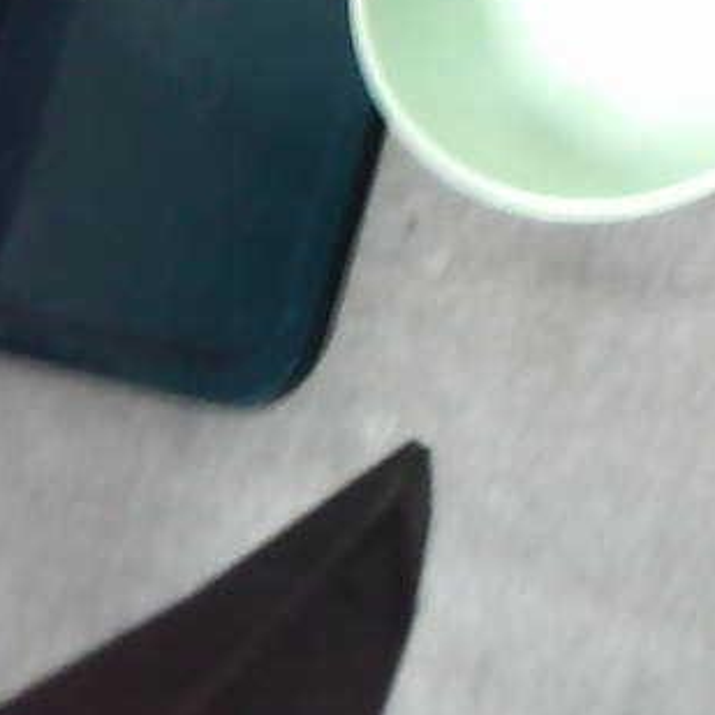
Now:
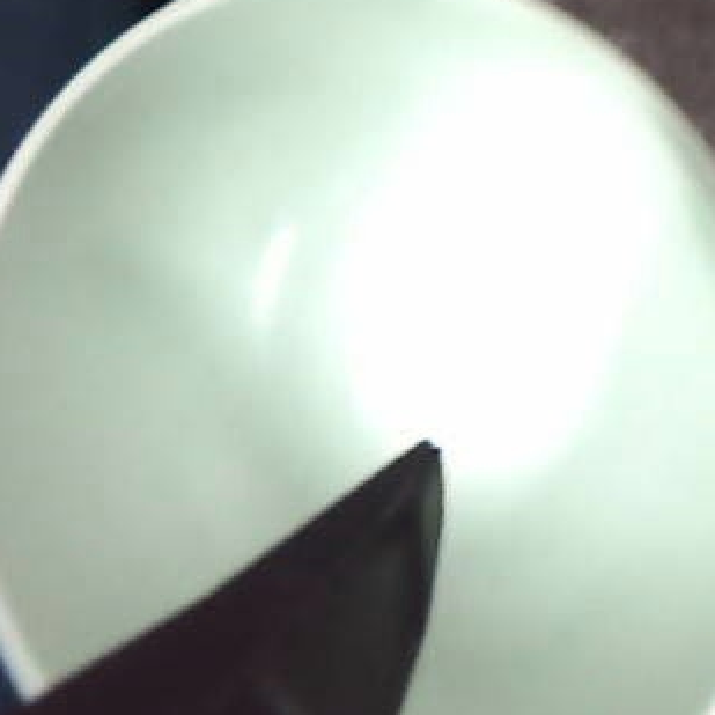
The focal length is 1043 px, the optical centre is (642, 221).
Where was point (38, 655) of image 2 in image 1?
[394, 108]
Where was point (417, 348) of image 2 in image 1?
[615, 24]
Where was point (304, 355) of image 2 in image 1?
[537, 30]
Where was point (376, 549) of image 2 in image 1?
on the gripper
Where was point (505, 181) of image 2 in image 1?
out of view
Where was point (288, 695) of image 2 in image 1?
on the gripper
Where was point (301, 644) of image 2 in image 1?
on the gripper
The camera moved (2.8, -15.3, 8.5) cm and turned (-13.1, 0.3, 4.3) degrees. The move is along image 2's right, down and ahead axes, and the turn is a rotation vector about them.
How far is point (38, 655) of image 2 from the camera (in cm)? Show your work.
Match in image 1: (394, 108)
Lens distortion: small
With the camera's turn undone = (394, 108) rotated by (13.1, -0.3, -4.3) degrees = (358, -123)
Parallax in y = -123 − 655 = -778 px
Pixels from centre = -123 − 221 = -344 px
Depth = (focal length × move down − pixels from centre × move ahead) / parallax = (1043 × (-15.3) − (-344) × 8.5) / (-778) = (-15957.9 − (-2924)) / (-778) = -13033.9 / (-778) = 16.8 cm
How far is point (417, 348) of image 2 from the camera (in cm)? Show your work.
Match in image 1: (615, 24)
Lens distortion: small
With the camera's turn undone = (615, 24) rotated by (13.1, -0.3, -4.3) degrees = (582, -236)
Parallax in y = -236 − 348 = -584 px
Pixels from centre = -236 − 221 = -457 px
Depth = (focal length × move down − pixels from centre × move ahead) / parallax = (1043 × (-15.3) − (-457) × 8.5) / (-584) = (-15957.9 − (-3884.5)) / (-584) = -12073.4 / (-584) = 20.7 cm
